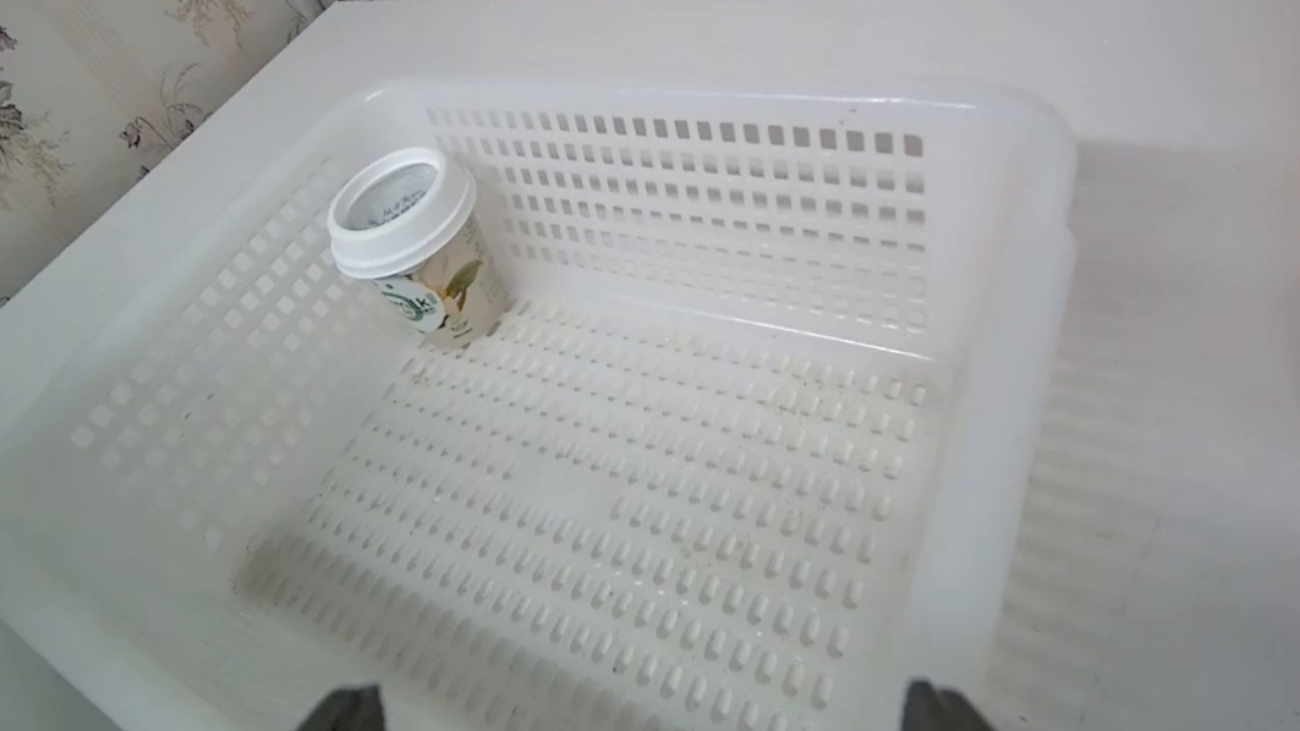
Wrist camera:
Would turning the camera left swing it toward or away from the yogurt cup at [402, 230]? toward
Could the gripper sweep through the whole right half of the photo and hit the yogurt cup? no
